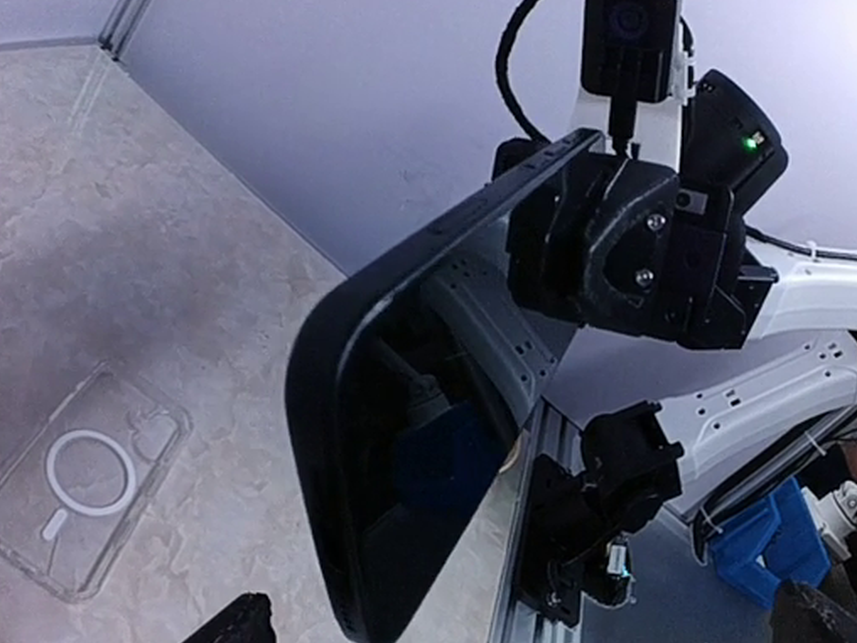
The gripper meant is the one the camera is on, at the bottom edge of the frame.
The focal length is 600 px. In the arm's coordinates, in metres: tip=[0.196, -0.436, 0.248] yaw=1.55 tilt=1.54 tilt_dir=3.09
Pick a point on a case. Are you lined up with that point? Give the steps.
Case: at (80, 476)
Where the gripper would land, going straight down: below the image
Offset right in the image ≈ -0.117 m
Offset up in the image ≈ 0.135 m
Image right, in the arm's axes = (cos(yaw), sin(yaw)) = (cos(1.55), sin(1.55)) = (0.021, 1.000)
Image up, in the arm's axes = (-sin(yaw), cos(yaw)) = (-1.000, 0.021)
Move = offset right × image right + offset up × image up = -0.117 × (0.021, 1.000) + 0.135 × (-1.000, 0.021) = (-0.137, -0.114) m
Goal = tip + move = (0.196, -0.436) + (-0.137, -0.114) = (0.059, -0.550) m
Length of the move = √((-0.137)² + (-0.114)²) = 0.178 m
Lined up (within 0.02 m)? 0.178 ≥ 0.02, so no
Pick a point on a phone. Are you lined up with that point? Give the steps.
Phone: at (422, 417)
Where the gripper would land, going straight down: below the image
Offset right in the image ≈ -0.035 m
Offset up in the image ≈ 0.013 m
Image right, in the arm's axes = (cos(yaw), sin(yaw)) = (cos(1.55), sin(1.55)) = (0.021, 1.000)
Image up, in the arm's axes = (-sin(yaw), cos(yaw)) = (-1.000, 0.021)
Move = offset right × image right + offset up × image up = -0.035 × (0.021, 1.000) + 0.013 × (-1.000, 0.021) = (-0.014, -0.035) m
Goal = tip + move = (0.196, -0.436) + (-0.014, -0.035) = (0.182, -0.471) m
Length of the move = √((-0.014)² + (-0.035)²) = 0.038 m
Lined up (within 0.02 m)? 0.038 ≥ 0.02, so no
